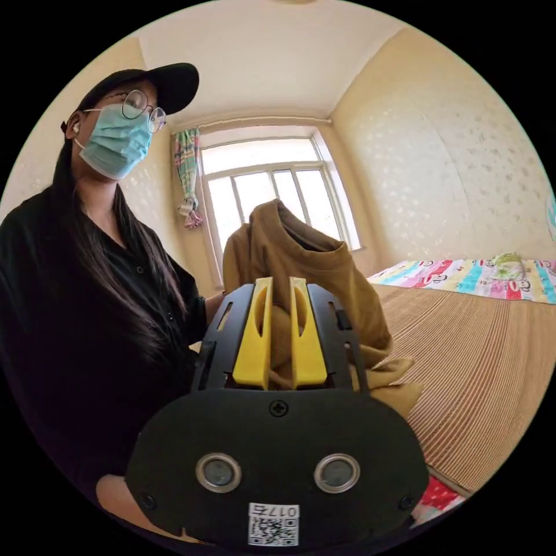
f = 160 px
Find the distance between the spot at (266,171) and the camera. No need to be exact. around 222 centimetres
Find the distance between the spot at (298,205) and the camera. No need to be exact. around 233 centimetres
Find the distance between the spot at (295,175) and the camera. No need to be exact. around 229 centimetres
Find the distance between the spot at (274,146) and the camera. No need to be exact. around 223 centimetres
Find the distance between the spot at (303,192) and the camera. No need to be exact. around 234 centimetres
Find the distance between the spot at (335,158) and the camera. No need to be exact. around 200 centimetres
